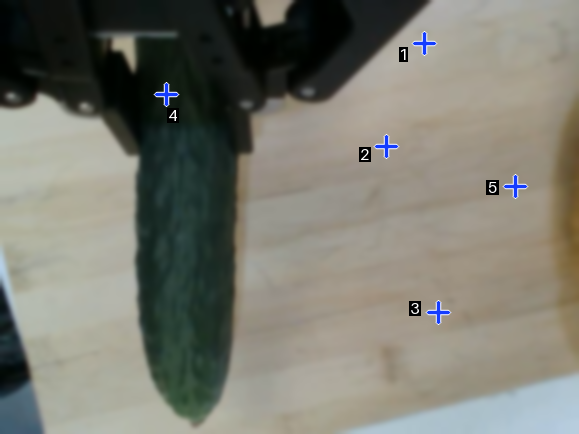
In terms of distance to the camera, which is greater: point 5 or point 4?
Farther: point 5
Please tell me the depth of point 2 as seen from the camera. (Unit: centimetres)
Point 2 sits about 28.8 cm away.
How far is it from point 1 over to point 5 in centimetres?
My estimate is 9.3 cm.
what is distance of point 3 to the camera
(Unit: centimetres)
It's about 30.6 cm away.
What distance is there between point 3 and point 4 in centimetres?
Roughly 21.0 cm.
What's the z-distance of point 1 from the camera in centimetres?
Maybe 28.4 cm.
